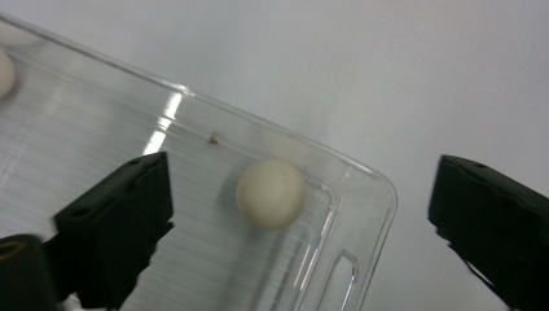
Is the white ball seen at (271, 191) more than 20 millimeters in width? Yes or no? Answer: yes
